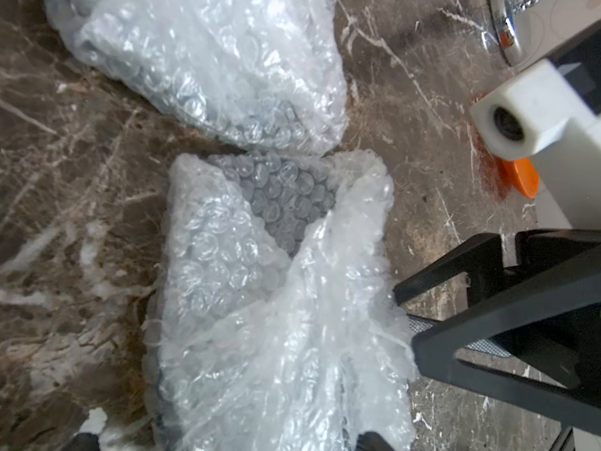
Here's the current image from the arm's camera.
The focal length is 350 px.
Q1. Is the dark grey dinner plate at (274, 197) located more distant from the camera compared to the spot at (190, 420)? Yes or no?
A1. yes

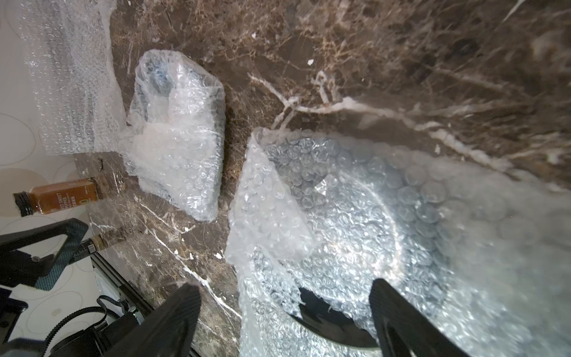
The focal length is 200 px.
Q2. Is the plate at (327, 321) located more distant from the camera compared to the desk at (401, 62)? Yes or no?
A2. yes

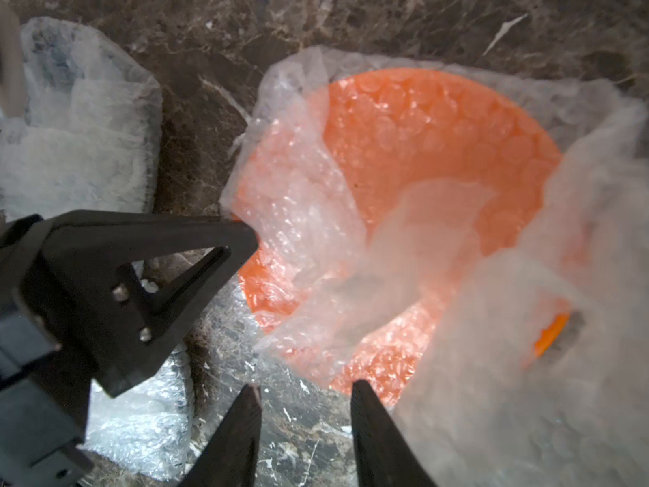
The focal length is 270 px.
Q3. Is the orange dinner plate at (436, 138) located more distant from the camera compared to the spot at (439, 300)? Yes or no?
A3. no

